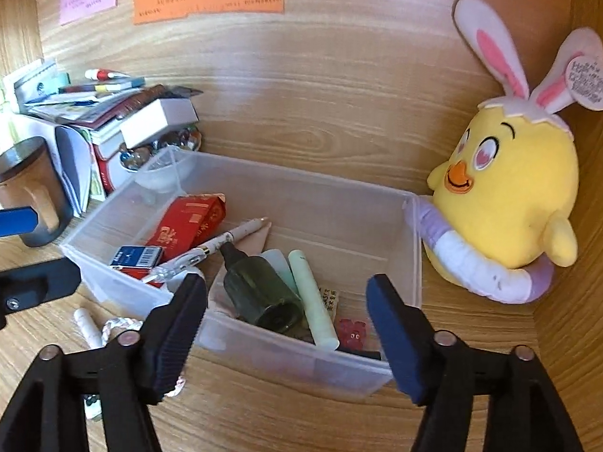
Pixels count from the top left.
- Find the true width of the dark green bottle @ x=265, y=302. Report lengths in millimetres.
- 37 mm
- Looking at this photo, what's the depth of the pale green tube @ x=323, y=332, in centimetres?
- 18.3 cm
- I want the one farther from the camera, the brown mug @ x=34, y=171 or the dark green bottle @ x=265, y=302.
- The brown mug
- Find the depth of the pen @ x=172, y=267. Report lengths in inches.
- 8.6 in
